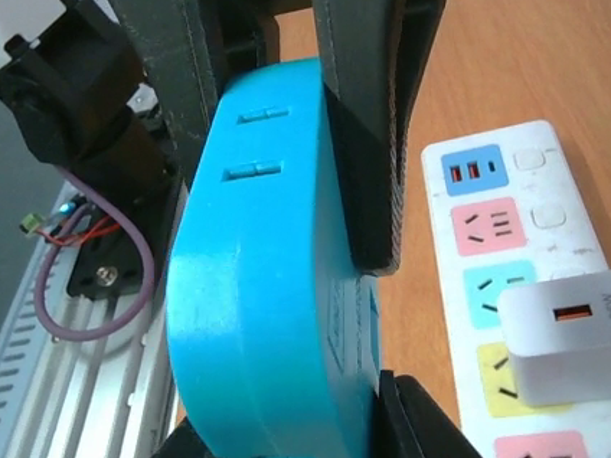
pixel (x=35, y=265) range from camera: 44 cm
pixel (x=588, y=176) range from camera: 33 cm
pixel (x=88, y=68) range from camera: 34 cm
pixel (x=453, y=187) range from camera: 32 cm
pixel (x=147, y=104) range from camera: 53 cm
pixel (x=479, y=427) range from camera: 24 cm
